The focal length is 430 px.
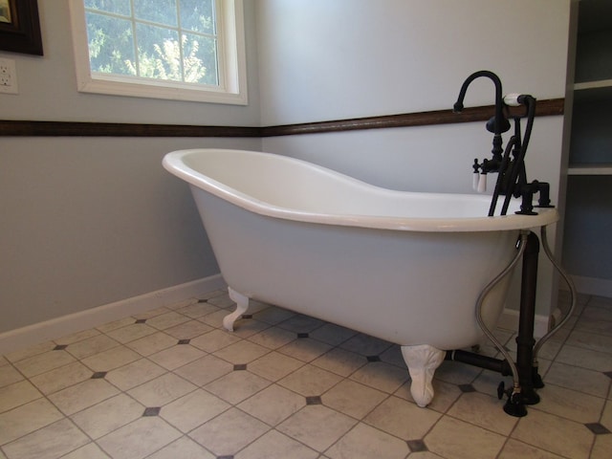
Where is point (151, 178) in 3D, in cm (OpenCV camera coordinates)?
(-77, -26, 214)

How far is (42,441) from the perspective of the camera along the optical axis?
120 centimetres

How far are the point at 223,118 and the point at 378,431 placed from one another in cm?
188

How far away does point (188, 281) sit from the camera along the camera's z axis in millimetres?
2357

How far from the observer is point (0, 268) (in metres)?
1.71

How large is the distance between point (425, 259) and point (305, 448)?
0.60 m

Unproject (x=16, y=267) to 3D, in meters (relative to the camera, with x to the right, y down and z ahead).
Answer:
(-1.18, 0.15, 1.75)

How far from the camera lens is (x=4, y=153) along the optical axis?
168 cm

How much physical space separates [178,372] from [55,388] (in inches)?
15.9

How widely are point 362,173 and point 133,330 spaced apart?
1347mm

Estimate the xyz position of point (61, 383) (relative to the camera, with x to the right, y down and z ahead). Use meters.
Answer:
(-0.86, 0.54, 1.50)

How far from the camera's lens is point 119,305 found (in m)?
2.07

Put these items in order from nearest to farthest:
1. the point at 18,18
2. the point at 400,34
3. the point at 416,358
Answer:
the point at 416,358
the point at 18,18
the point at 400,34

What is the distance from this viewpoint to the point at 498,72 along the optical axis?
1740 millimetres

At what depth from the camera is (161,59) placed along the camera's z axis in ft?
7.43

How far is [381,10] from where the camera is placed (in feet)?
6.68

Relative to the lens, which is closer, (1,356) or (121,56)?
(1,356)

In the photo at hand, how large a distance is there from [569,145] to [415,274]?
4.04 ft

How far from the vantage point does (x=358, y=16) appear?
6.97ft

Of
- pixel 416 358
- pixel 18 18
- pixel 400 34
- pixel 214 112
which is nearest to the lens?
pixel 416 358

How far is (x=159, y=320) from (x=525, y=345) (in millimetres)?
1560

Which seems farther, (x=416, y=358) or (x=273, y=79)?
(x=273, y=79)

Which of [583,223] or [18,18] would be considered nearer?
[18,18]
